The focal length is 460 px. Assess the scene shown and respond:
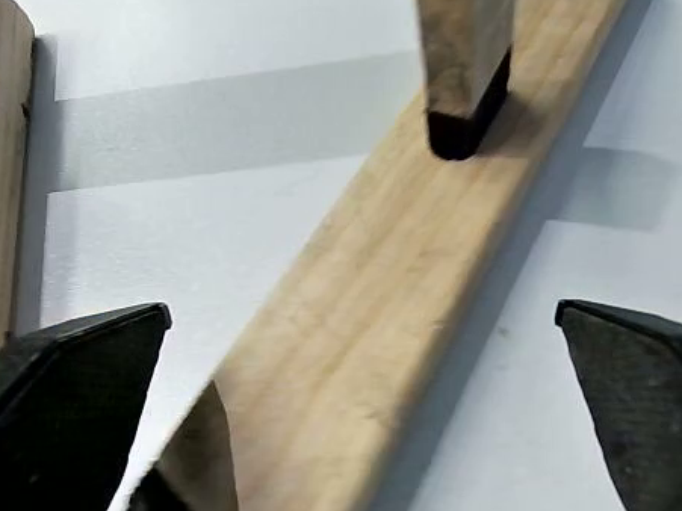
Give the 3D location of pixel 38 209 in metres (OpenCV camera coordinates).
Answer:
(-0.092, -0.014, 0.147)

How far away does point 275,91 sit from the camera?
161mm

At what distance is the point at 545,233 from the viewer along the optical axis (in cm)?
12.6

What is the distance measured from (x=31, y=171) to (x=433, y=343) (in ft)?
0.456

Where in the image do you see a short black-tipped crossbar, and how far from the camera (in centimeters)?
[461,2], 9.1 centimeters

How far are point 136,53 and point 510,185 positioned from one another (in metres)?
0.143

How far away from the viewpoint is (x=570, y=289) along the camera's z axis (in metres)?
0.117

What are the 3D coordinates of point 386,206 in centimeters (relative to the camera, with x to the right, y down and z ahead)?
(1.1, -1.2, 11.1)

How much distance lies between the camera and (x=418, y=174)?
11.5 centimetres

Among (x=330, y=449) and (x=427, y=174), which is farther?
(x=427, y=174)

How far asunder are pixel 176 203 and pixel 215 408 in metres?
0.071

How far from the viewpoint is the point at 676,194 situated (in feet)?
0.423

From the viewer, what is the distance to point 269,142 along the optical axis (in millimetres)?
151

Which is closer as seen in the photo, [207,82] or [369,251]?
[369,251]

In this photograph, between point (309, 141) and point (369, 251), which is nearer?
point (369, 251)

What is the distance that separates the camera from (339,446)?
0.089m

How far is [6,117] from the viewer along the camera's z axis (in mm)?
156

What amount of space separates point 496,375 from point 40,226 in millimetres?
138
